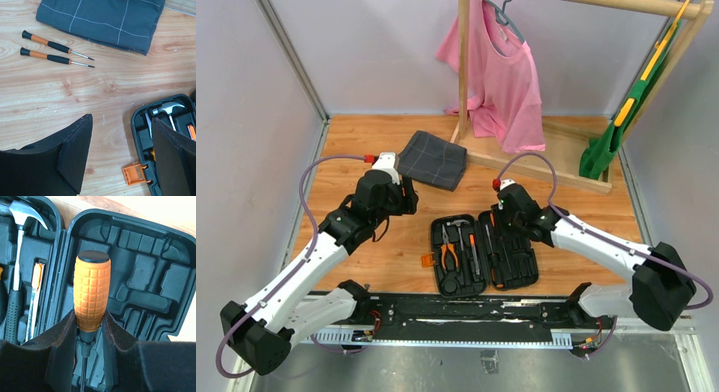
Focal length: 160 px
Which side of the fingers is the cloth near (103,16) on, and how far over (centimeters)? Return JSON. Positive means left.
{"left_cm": 4.4}

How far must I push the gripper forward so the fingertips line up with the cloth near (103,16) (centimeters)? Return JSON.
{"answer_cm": 25.9}

